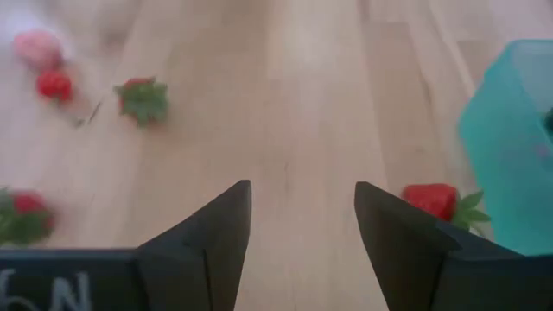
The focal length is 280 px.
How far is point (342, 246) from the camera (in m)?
0.19
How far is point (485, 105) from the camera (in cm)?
20.0
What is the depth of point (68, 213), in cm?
19.8
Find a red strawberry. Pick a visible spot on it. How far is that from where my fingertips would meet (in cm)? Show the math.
Where the fingertips would meet: at (303, 203), depth ≈ 10.9 cm
Red strawberry: at (433, 197), depth ≈ 18.0 cm
Forward = object depth - fingertip depth = 18.0 - 10.9 = 7.1 cm
Right of the fingertips ≈ 9.1 cm
Down from the fingertips ≈ 0.9 cm
Straight-line distance = √(forward² + right² + down²) = √(7.1² + 9.1² + 0.9²) = 11.6 cm
